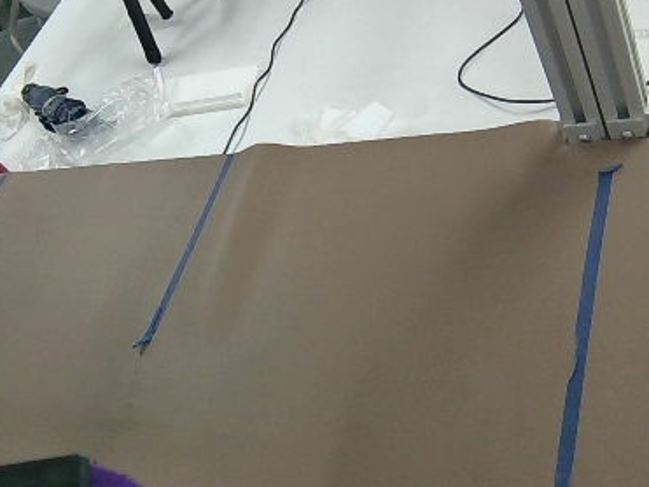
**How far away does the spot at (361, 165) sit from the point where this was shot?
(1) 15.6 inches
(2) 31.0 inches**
(2)

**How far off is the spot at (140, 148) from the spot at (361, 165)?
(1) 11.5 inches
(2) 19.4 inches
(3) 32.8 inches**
(2)

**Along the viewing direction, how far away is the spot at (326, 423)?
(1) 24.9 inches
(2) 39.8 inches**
(1)

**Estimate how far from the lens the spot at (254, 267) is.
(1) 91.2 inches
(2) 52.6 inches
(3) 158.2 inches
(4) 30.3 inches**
(4)

